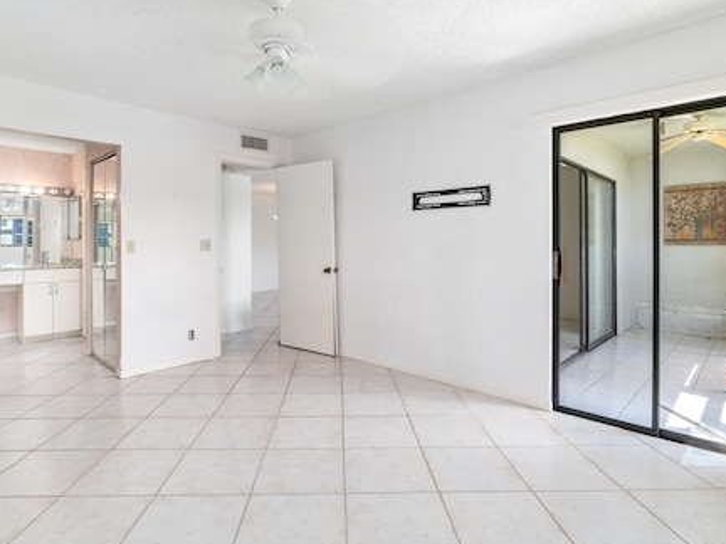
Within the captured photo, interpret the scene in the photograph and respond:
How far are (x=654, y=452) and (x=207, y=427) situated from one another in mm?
2746

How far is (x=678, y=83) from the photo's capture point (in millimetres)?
2515

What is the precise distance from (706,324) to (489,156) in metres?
1.91

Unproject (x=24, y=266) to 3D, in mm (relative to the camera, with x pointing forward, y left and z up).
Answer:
(5284, 4334, 89)

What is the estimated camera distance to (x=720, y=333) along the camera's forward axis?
3.09m

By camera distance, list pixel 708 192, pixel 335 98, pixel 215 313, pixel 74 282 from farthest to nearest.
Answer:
pixel 74 282 → pixel 215 313 → pixel 335 98 → pixel 708 192

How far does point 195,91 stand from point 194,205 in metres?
1.22

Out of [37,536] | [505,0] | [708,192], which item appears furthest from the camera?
[708,192]

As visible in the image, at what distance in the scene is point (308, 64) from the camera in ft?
9.56

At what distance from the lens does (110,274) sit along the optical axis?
4395 millimetres

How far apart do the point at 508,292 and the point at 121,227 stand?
339 cm

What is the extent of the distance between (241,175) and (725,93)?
5.27 metres

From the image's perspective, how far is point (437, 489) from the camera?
7.28 ft

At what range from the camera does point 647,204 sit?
295 cm

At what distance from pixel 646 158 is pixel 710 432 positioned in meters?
1.78

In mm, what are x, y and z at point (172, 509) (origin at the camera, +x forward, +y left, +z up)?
(2020, 887, -1090)

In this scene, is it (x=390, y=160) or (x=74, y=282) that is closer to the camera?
(x=390, y=160)

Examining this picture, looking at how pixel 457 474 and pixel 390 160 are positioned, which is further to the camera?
pixel 390 160

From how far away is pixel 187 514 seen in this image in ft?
6.52

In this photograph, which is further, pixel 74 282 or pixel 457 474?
pixel 74 282

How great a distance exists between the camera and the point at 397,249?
4.09m

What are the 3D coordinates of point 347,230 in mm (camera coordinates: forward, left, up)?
(4511, 181, 454)

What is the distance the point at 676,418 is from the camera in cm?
296
